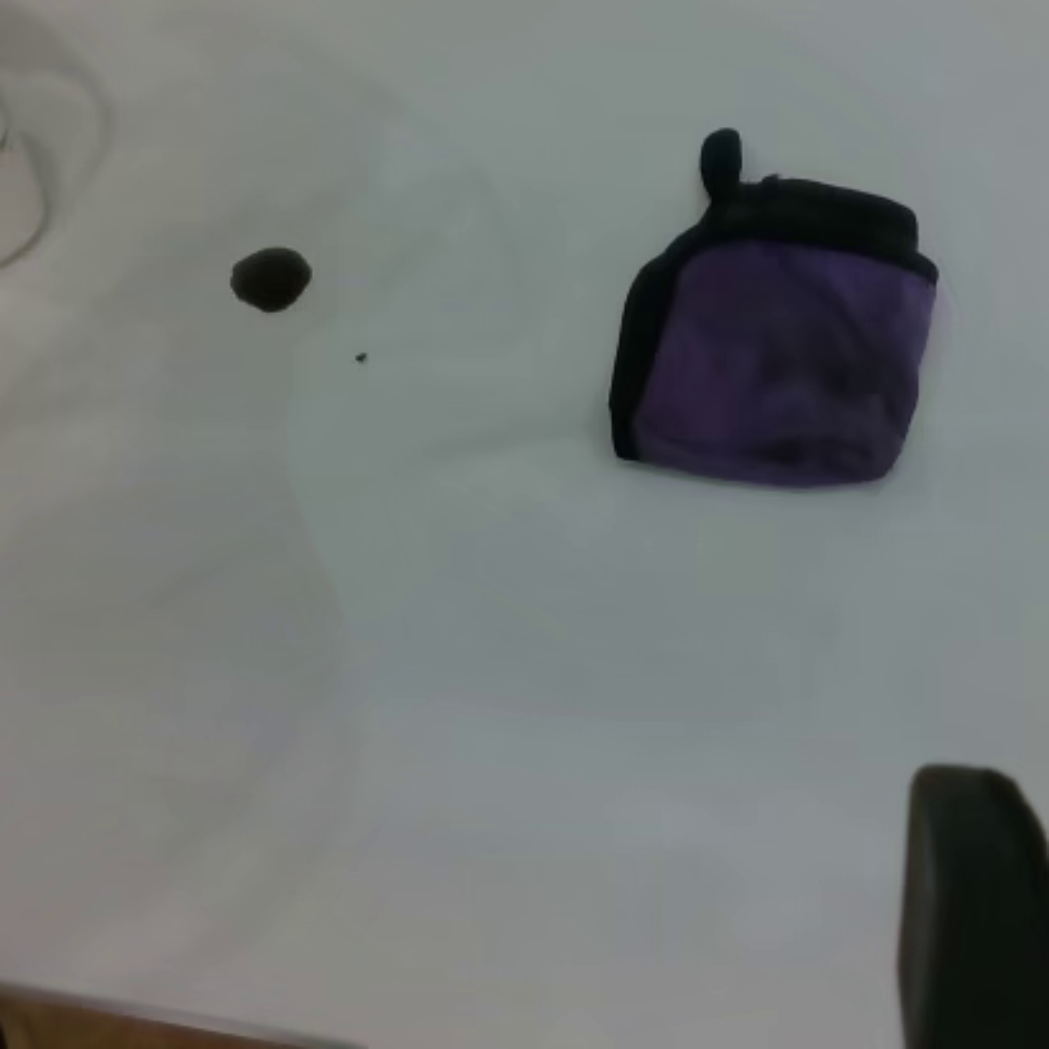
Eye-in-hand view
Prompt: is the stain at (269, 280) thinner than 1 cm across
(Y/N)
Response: N

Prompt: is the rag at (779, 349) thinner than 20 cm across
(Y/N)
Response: Y

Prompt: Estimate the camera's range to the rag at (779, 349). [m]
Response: 0.559

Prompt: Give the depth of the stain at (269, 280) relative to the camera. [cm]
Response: 61.3

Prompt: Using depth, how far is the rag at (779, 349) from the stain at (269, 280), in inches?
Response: 8.0

